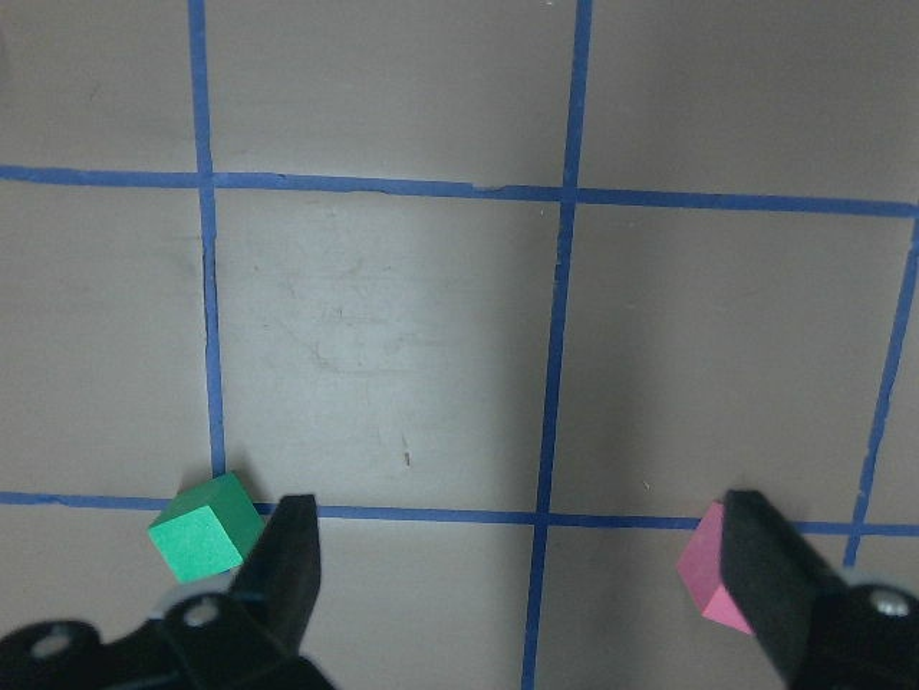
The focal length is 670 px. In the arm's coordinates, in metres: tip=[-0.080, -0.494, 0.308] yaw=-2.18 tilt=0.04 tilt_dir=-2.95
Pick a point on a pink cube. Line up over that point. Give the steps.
Pink cube: pixel (700, 561)
Spot straight below the gripper: (486, 295)
Gap right in the image ≈ 0.152 m
Gap up in the image ≈ -0.197 m
Image right, in the arm's axes = (cos(yaw), sin(yaw)) = (cos(-2.18), sin(-2.18)) = (-0.572, -0.820)
Image up, in the arm's axes = (-sin(yaw), cos(yaw)) = (0.820, -0.572)
Move = gap right · image right + gap up · image up = 0.152 · (-0.572, -0.820) + (-0.197) · (0.820, -0.572) = (-0.248, -0.012) m
Goal = tip + move = (-0.080, -0.494) + (-0.248, -0.012) = (-0.328, -0.506) m
Length of the move = √((-0.248)² + (-0.012)²) = 0.248 m
Lined up before moving (within 0.02 m)? 0.248 ≥ 0.02, so no
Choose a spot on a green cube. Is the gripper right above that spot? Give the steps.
Green cube: pixel (206, 532)
Spot straight below the gripper: (486, 295)
Gap right in the image ≈ -0.191 m
Gap up in the image ≈ -0.148 m
Image right, in the arm's axes = (cos(yaw), sin(yaw)) = (cos(-2.18), sin(-2.18)) = (-0.572, -0.820)
Image up, in the arm's axes = (-sin(yaw), cos(yaw)) = (0.820, -0.572)
Move = gap right · image right + gap up · image up = -0.191 · (-0.572, -0.820) + (-0.148) · (0.820, -0.572) = (-0.012, 0.241) m
Goal = tip + move = (-0.080, -0.494) + (-0.012, 0.241) = (-0.092, -0.253) m
Length of the move = √((-0.012)² + 0.241²) = 0.241 m
Lined up (within 0.02 m)? 0.241 ≥ 0.02, so no
